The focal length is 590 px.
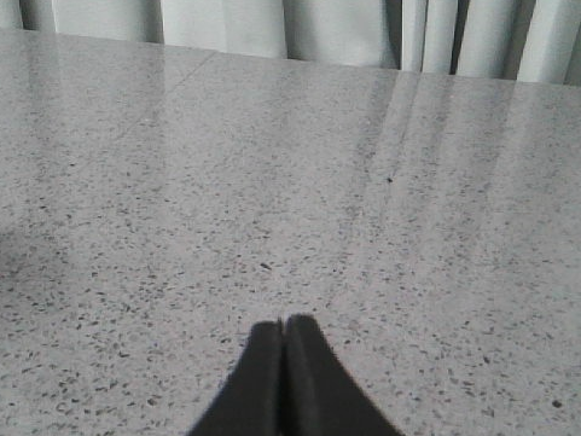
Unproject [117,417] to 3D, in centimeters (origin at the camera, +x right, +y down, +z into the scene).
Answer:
(-5.6, 6.5, 19.5)

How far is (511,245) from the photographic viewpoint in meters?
0.303

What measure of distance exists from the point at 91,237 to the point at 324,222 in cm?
11.7

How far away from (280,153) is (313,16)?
29.4 cm

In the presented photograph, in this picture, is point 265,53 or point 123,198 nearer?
point 123,198

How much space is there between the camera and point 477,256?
29.2cm

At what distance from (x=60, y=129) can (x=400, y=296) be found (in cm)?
26.5

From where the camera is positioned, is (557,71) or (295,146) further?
(557,71)

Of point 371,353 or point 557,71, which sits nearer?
point 371,353

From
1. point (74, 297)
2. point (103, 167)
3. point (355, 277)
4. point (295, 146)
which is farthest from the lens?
point (295, 146)

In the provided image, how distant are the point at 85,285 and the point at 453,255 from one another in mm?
172

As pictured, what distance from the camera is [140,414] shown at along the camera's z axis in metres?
0.196

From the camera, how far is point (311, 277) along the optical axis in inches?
10.57

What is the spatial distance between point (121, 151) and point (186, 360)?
0.643 feet

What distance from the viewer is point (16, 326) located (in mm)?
229

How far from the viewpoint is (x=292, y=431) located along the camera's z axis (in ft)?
0.287

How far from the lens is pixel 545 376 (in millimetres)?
224

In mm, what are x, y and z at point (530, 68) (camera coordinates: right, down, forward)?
(240, -150, 593)

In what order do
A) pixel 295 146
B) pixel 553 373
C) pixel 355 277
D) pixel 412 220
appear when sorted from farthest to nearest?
pixel 295 146 → pixel 412 220 → pixel 355 277 → pixel 553 373

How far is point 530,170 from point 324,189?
0.471 ft

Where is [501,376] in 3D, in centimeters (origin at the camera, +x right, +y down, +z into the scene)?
(7.8, 5.8, 22.2)

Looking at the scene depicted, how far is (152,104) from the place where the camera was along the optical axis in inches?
17.99

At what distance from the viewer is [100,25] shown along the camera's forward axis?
62.8 centimetres
